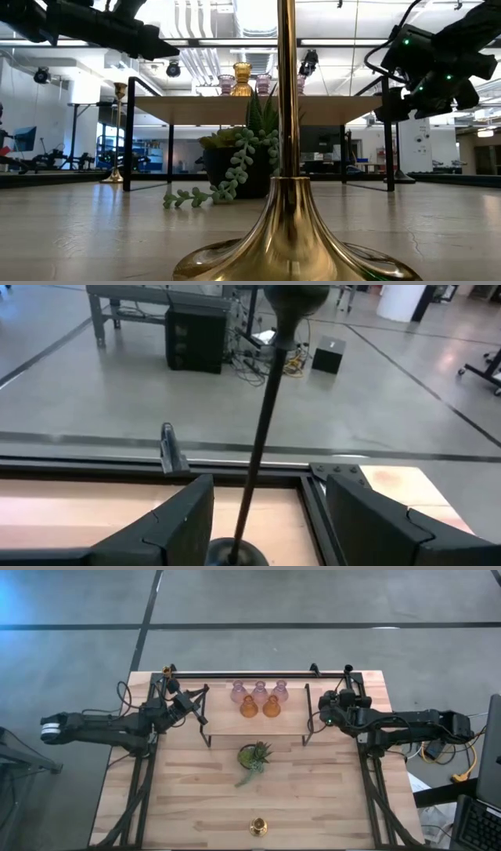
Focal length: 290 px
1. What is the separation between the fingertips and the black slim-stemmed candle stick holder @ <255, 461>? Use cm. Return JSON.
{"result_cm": 4.3}
